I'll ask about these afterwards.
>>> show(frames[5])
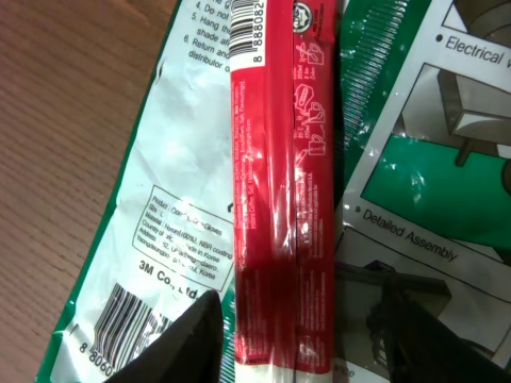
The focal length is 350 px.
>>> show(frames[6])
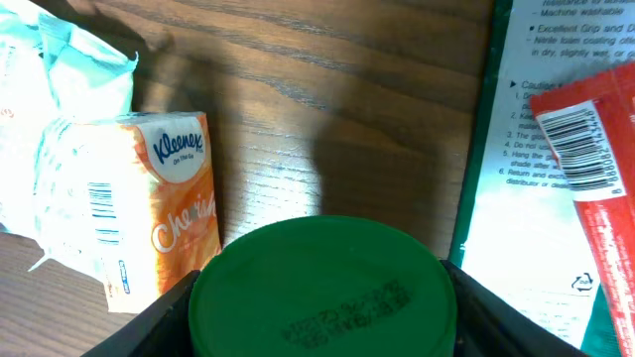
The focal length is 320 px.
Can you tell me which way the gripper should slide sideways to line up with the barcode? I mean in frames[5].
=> left
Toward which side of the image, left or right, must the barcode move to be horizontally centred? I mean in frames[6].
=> left
